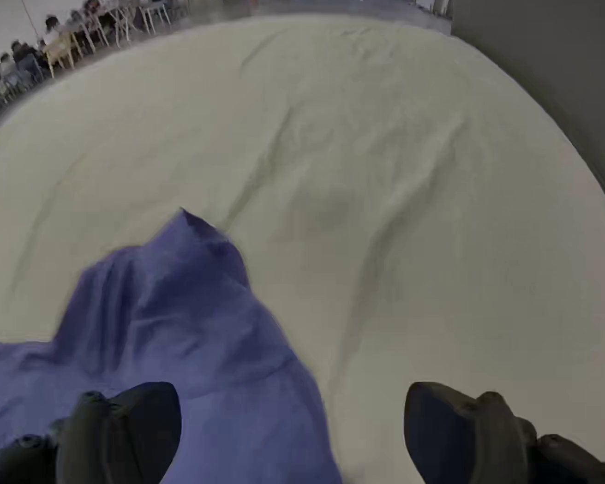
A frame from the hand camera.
> 0.094 m — is the spot at pixel 233,240 closer than that to the camera?
A) No
B) Yes
A) No
> Would you say the spot at pixel 72,200 is behind the spot at pixel 514,282, depth-wise, from the camera's view?
A) Yes
B) No
A) Yes
> Tell which is farther away: the spot at pixel 476,233 or the spot at pixel 94,174.
A) the spot at pixel 476,233
B) the spot at pixel 94,174
B) the spot at pixel 94,174
